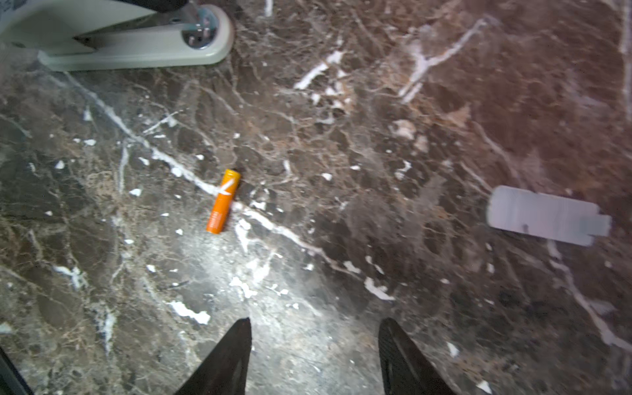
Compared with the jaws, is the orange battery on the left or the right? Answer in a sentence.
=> Relative to my fingers, the orange battery is on my left.
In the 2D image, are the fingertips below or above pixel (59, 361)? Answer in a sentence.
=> The fingertips appear above pixel (59, 361) in the 2D image.
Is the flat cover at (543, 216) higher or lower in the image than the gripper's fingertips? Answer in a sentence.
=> The flat cover at (543, 216) is higher in the image.
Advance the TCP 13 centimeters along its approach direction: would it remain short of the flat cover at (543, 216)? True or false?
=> false
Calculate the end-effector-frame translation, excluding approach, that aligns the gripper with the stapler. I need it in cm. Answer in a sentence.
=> The alignment correction needed for the stapler in the end effector's frame is 12.5 centimeters left and 11.2 centimeters up.
